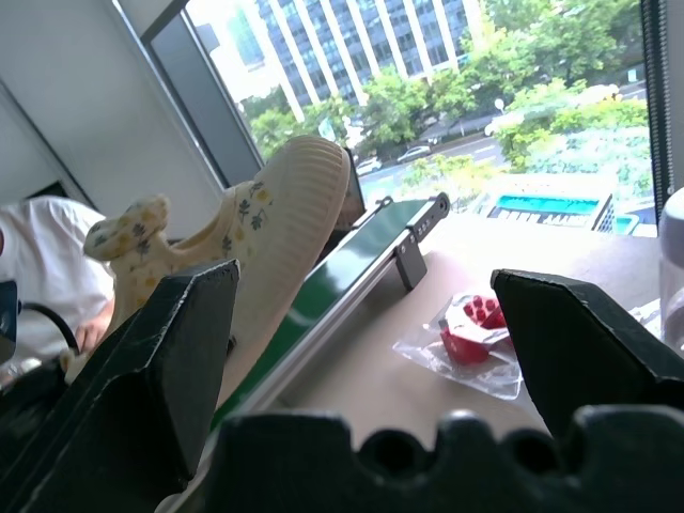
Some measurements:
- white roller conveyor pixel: not in this picture
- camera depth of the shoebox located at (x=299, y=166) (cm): no shoebox in this image
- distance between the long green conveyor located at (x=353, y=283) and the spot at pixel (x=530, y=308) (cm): 40.2
